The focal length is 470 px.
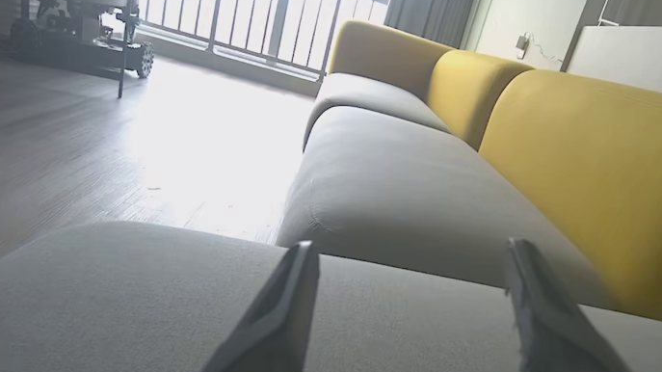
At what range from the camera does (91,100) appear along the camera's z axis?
7.035 feet

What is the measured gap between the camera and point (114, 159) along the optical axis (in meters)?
1.605

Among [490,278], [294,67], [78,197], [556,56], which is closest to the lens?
[490,278]

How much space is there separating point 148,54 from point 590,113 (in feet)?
8.031

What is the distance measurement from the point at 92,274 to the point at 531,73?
1.399 meters

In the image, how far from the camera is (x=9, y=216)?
3.853 ft

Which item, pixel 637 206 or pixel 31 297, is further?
pixel 637 206

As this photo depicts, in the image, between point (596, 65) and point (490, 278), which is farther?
point (596, 65)

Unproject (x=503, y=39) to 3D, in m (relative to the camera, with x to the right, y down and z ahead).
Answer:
(0.960, -0.826, 2.508)

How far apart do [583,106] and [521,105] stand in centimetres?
34.2

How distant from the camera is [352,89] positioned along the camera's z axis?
79.92 inches

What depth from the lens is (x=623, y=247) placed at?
775 mm

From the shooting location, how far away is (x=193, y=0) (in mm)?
3530

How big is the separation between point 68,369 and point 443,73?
229.2 centimetres

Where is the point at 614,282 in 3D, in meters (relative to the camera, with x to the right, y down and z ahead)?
(0.506, 0.176, 0.777)

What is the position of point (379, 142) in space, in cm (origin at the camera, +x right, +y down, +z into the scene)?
(12.1, -11.0, 117.2)

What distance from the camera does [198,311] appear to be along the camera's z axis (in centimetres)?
39.1

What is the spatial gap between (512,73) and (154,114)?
1515mm

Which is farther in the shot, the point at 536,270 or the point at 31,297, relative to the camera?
the point at 31,297

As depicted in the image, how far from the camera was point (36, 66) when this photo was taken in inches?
96.54

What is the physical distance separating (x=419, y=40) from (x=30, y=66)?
194.4cm

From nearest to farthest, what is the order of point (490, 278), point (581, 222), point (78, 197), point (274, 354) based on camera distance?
point (274, 354) < point (490, 278) < point (581, 222) < point (78, 197)

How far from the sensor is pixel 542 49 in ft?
6.547
